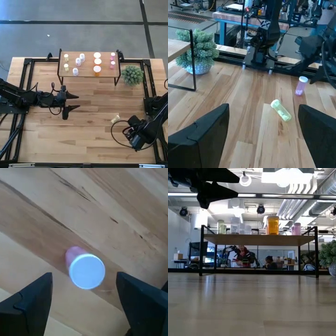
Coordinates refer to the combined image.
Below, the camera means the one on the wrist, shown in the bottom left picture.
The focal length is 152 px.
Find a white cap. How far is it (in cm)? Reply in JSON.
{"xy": [84, 270], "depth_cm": 11.0}
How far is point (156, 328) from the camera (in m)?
0.065
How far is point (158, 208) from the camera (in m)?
0.177
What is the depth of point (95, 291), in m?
0.184
